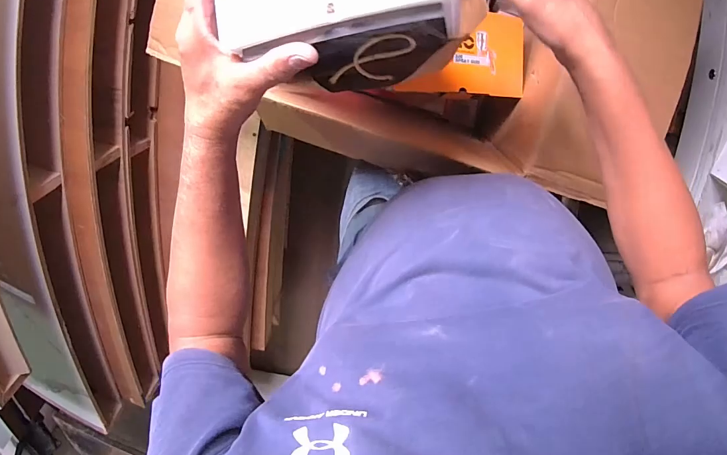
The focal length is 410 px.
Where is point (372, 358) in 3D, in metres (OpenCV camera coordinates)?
(0.005, 0.087, 0.260)

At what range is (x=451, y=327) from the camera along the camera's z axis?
264mm

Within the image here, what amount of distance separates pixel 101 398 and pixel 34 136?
649 millimetres

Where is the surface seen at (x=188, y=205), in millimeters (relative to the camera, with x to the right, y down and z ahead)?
(-151, -15, 328)

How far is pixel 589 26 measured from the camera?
0.798ft

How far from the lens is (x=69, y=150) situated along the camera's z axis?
0.513 meters

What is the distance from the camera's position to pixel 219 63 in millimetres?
258

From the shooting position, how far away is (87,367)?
748 millimetres

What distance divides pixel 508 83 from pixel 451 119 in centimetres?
17.8

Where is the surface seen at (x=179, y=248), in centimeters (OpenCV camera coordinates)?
(-17.1, 2.4, 35.2)

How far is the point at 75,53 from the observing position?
0.444 meters

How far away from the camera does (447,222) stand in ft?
1.113

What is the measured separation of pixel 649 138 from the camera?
10.26 inches

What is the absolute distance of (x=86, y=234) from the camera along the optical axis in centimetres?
58.2
